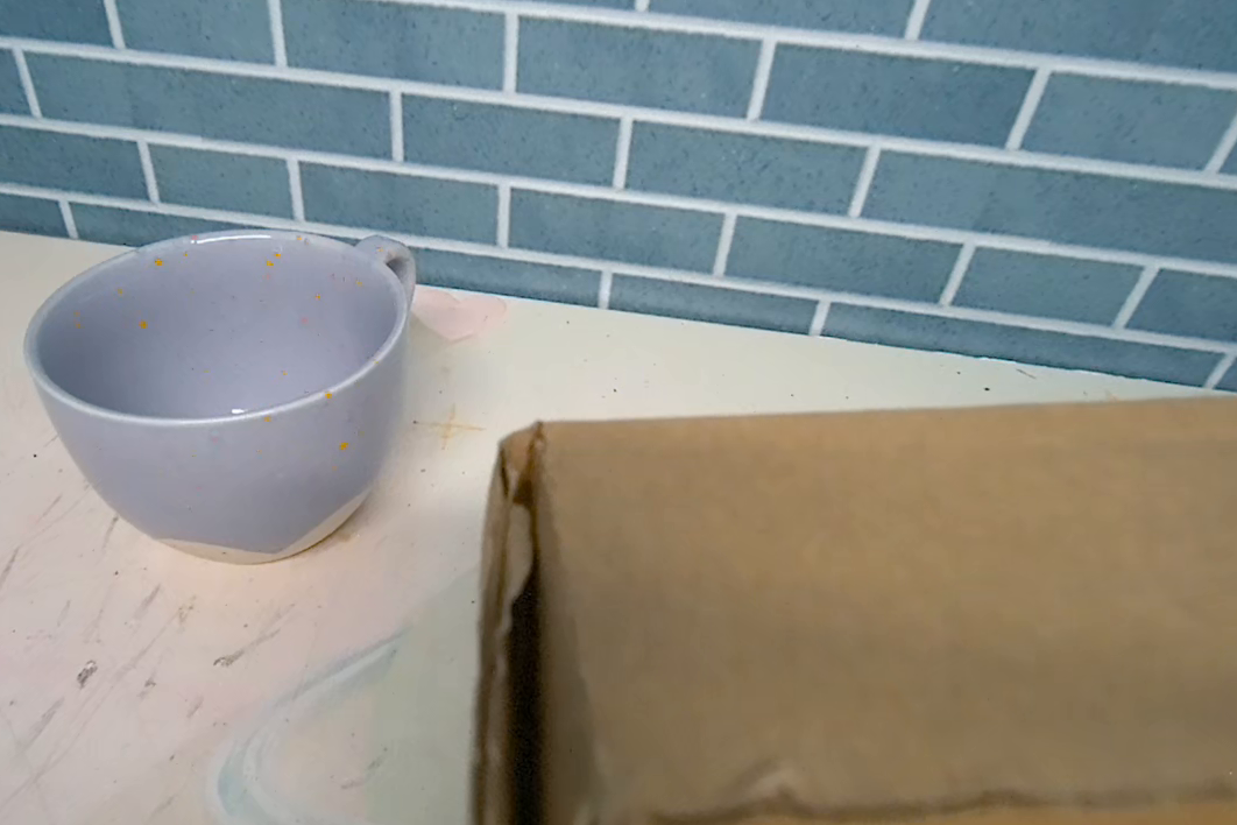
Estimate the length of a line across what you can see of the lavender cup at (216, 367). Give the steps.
Actual span ≈ 12.3 cm
Edge pixels: (206, 556), (224, 232)
Span in pixels = √((224 - 206)² + (556 - 232)²) = 324 px
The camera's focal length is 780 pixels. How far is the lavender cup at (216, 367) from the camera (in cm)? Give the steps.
Depth = focal length · actual span / span in pixels = 780 · 12.3 / 324 = 29.6 cm
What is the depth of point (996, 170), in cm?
40.0
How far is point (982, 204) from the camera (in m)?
0.411
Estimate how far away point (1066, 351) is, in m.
0.452
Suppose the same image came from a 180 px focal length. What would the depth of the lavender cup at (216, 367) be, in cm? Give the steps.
Depth = focal length · actual span / span in pixels = 180 · 12.3 / 324 = 6.8 cm
